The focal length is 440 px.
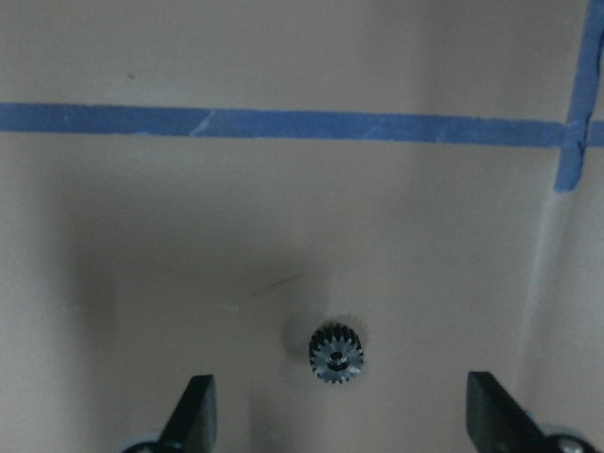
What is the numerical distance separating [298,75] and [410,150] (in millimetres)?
49

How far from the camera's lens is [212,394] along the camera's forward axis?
0.144 m

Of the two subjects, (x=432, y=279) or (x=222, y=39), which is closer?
(x=222, y=39)

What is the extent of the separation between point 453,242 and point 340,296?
0.050 meters

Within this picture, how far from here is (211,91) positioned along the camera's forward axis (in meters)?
0.154

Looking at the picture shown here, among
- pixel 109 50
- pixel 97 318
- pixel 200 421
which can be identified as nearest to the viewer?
pixel 200 421

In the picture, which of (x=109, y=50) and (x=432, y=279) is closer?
(x=109, y=50)

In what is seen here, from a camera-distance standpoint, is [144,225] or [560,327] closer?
[144,225]

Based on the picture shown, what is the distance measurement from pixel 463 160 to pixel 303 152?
6.1cm

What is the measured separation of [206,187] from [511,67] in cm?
11.9

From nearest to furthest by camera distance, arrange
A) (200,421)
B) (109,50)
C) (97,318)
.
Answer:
(200,421) < (109,50) < (97,318)

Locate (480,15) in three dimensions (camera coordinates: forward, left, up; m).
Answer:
(0.152, -0.061, 0.074)

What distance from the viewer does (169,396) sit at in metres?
0.187

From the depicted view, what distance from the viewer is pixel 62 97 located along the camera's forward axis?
0.153m

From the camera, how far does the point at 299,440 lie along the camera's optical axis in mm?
197

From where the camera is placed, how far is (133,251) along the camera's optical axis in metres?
0.169

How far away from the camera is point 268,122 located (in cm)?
15.8

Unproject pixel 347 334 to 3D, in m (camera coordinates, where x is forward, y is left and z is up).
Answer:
(0.178, -0.018, -0.043)

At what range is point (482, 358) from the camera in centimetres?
19.0

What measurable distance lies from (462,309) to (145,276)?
0.130 meters

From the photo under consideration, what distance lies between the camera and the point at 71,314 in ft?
0.574

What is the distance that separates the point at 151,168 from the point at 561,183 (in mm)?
156

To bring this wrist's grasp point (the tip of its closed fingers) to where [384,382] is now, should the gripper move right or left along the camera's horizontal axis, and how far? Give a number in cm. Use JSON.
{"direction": "right", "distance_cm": 2.2}

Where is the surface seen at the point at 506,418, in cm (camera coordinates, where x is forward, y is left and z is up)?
(11.8, -5.4, -5.1)

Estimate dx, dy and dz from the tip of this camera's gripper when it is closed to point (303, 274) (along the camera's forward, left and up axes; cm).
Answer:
(1.5, 1.3, 3.9)

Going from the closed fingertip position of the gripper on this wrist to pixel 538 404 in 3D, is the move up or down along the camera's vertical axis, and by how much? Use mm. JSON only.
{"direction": "down", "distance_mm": 23}

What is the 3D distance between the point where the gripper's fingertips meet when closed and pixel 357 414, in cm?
4.4
